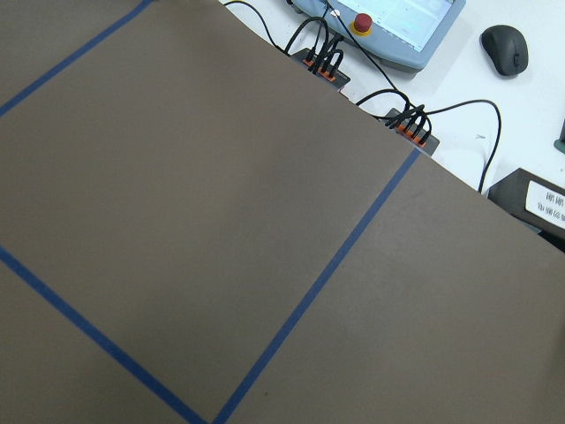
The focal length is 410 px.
* **farther from viewpoint pixel (259, 19) vs pixel (48, 27):** pixel (259, 19)
* **farther from viewpoint pixel (216, 64) vs pixel (82, 177):** pixel (216, 64)
* **pixel (468, 300) distance from lens:** 46.1 cm
* **range pixel (216, 64) to pixel (468, 300):** 41.7 cm
* **pixel (550, 308) distance from lens:** 47.4 cm
* **camera range to pixel (253, 85):** 52.2 cm
